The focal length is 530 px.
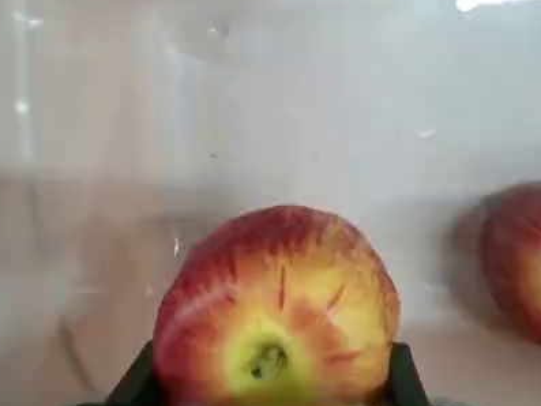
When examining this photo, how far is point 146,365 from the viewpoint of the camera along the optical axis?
133 mm

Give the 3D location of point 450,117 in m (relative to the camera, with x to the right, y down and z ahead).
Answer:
(0.091, -0.043, 0.261)

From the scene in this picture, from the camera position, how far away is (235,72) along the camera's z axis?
27.1 cm

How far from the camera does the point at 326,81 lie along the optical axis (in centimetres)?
26.6

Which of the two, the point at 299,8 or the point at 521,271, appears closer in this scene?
the point at 521,271

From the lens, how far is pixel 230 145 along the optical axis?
0.916 ft

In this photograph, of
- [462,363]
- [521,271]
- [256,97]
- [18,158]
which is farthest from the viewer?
[256,97]

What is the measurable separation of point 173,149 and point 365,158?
10.1 centimetres

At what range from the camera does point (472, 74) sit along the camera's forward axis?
25.5 cm

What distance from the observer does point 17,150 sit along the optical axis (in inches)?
7.53

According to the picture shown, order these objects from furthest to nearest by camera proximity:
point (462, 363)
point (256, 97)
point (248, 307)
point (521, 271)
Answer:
point (256, 97) → point (462, 363) → point (521, 271) → point (248, 307)

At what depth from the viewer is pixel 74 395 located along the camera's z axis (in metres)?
0.213

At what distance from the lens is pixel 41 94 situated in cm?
20.2

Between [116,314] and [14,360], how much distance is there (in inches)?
2.63

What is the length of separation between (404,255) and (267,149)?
0.301 ft

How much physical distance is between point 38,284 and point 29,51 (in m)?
0.086

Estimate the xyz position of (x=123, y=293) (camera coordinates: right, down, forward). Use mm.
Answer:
(-71, 44, 264)

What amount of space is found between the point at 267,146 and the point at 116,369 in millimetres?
129

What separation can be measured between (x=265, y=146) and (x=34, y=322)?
0.442ft

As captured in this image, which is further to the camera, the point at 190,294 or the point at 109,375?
the point at 109,375

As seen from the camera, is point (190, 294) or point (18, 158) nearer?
point (190, 294)

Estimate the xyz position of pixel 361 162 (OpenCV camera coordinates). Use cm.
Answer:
(4.7, -2.1, 27.2)

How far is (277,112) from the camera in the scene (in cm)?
27.2
